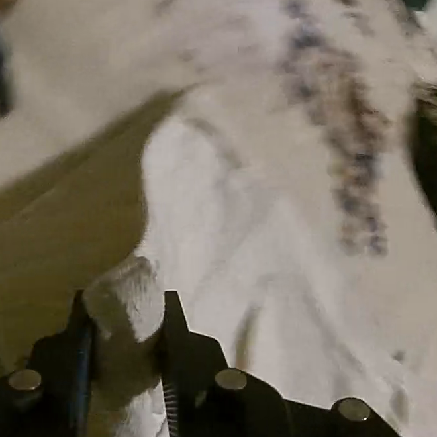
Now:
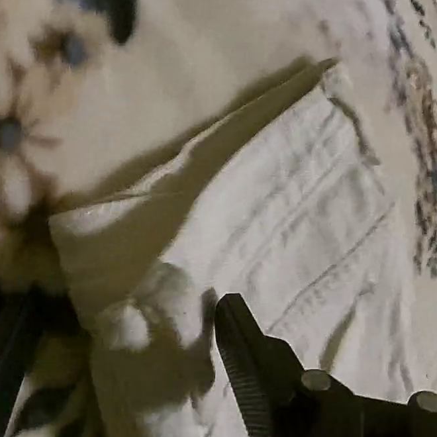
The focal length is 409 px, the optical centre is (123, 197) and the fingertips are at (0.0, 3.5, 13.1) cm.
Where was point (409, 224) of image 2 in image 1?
[321, 212]
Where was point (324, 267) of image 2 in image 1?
[209, 268]
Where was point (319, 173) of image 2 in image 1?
[186, 185]
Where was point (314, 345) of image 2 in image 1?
[224, 338]
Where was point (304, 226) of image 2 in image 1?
[181, 233]
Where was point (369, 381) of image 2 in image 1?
[304, 362]
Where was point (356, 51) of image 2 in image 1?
[229, 68]
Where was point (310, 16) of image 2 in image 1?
[170, 52]
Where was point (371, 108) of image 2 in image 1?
[244, 116]
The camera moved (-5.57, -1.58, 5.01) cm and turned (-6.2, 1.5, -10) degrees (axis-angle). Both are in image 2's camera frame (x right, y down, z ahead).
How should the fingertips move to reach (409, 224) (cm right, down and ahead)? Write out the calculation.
Same point in image 1: (321, 212)
Lens distortion: too large to triangulate
Estimated depth ≈ 24.1 cm
Right of the camera ≈ 20.6 cm
Down from the camera ≈ 2.0 cm
From the fingertips = (right, down, depth) - fingertips = (20.6, 2.0, 24.1) - (0.0, 3.5, 13.1) = (20.6, -1.5, 11.0) cm
Would closing now pinch that exact spot? no
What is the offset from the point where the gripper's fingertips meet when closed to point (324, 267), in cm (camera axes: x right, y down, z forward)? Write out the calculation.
Same point in image 1: (209, 268)
Lens distortion: too large to triangulate
Estimated depth ≈ 17.5 cm
Right of the camera ≈ 9.5 cm
Down from the camera ≈ 3.4 cm
From the fingertips = (right, down, depth) - fingertips = (9.5, 3.4, 17.5) - (0.0, 3.5, 13.1) = (9.5, -0.1, 4.4) cm
Would closing now pinch that exact spot? no
